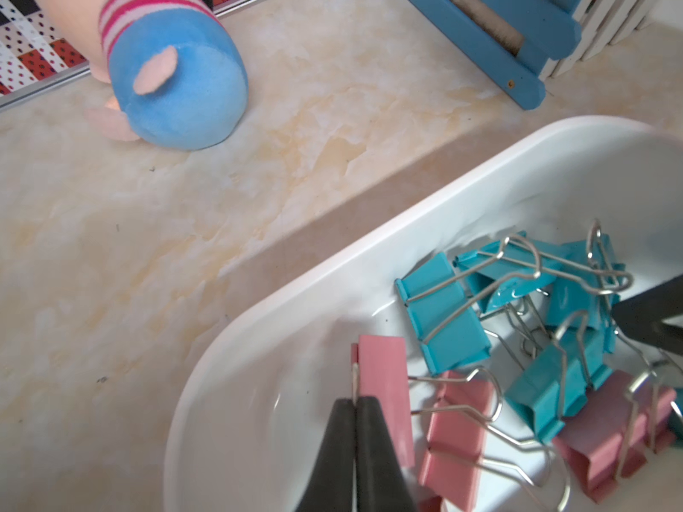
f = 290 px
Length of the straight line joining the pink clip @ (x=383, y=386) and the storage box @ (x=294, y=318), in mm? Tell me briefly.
48 mm
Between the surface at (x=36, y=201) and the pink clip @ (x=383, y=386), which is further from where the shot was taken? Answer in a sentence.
The surface at (x=36, y=201) is further.
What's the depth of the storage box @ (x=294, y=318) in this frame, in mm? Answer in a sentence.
I'd say 125 mm.
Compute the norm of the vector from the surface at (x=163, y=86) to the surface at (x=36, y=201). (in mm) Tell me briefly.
Straight line: 149 mm.
